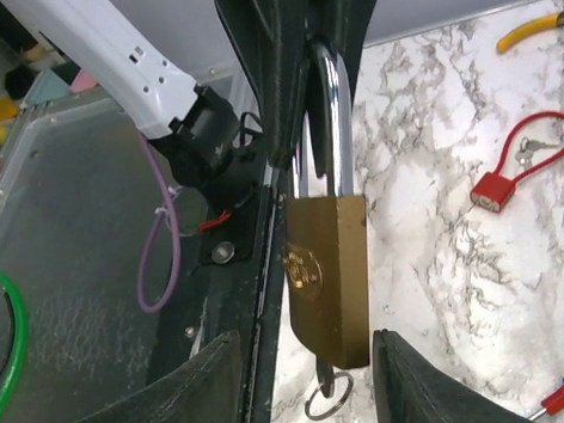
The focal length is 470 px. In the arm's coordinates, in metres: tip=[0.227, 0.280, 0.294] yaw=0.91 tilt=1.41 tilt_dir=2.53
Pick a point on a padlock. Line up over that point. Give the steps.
Padlock: at (328, 274)
Where the gripper would land: (309, 342)
Error right in the image ~ 0.013 m
Error up in the image ~ 0.011 m
Image right, in the arm's axes = (cos(yaw), sin(yaw)) = (cos(0.91), sin(0.91)) = (0.614, 0.790)
Image up, in the arm's axes = (-sin(yaw), cos(yaw)) = (-0.790, 0.614)
Move = error right * image right + error up * image up = 0.013 * (0.614, 0.790) + 0.011 * (-0.790, 0.614) = (-0.001, 0.017) m
Target = tip + move = (0.227, 0.280) + (-0.001, 0.017) = (0.226, 0.297) m
Distance to move = sqrt((-0.001)**2 + 0.017**2) = 0.017 m
Lined up before moving (within 0.02 m)? 0.017 < 0.02, so yes
